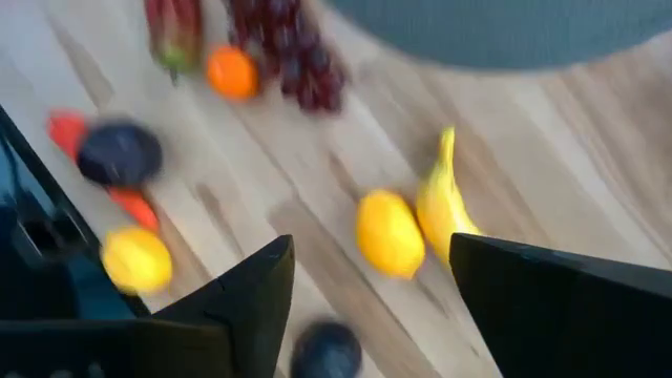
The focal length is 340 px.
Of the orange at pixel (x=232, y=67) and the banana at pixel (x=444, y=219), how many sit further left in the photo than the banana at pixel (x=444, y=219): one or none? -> one
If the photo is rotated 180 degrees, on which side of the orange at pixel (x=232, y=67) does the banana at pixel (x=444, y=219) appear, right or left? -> left
